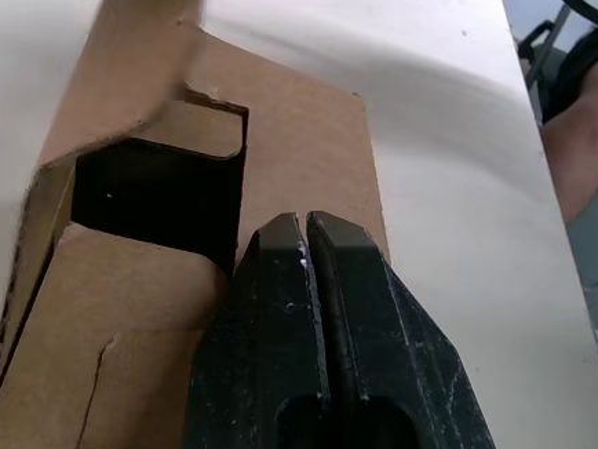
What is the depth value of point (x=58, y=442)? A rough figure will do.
Approx. 8 cm
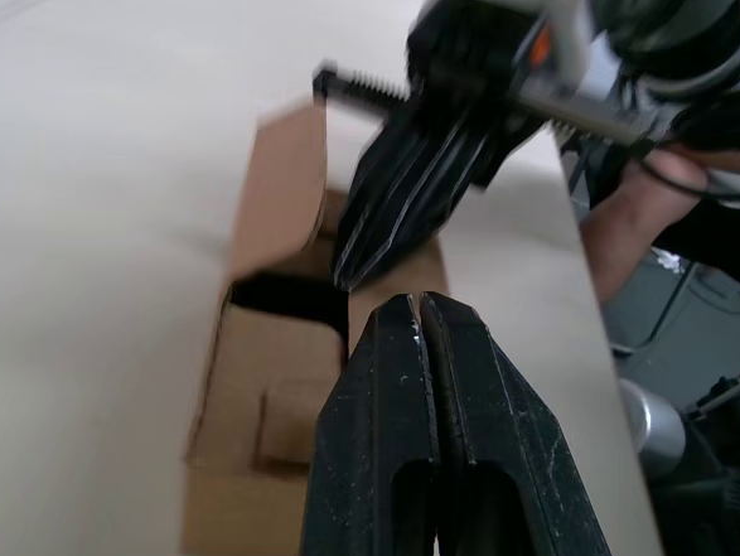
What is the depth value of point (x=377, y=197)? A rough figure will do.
Approx. 14 cm
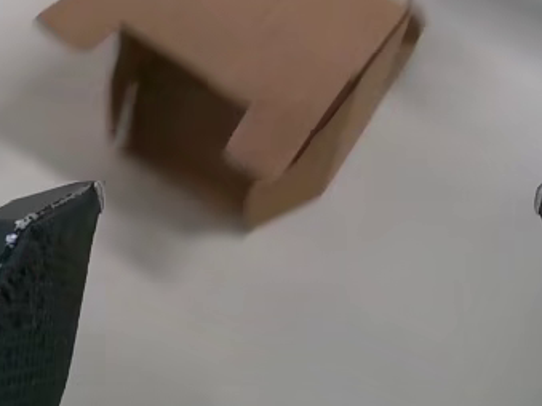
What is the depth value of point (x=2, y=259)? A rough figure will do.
Approx. 7 cm
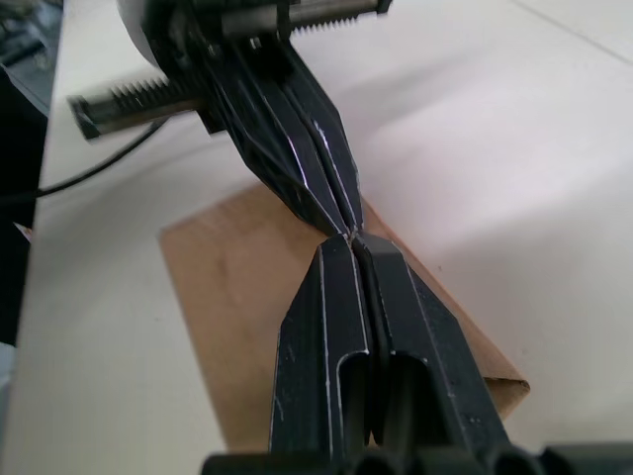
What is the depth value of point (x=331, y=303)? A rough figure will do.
Approx. 7 cm
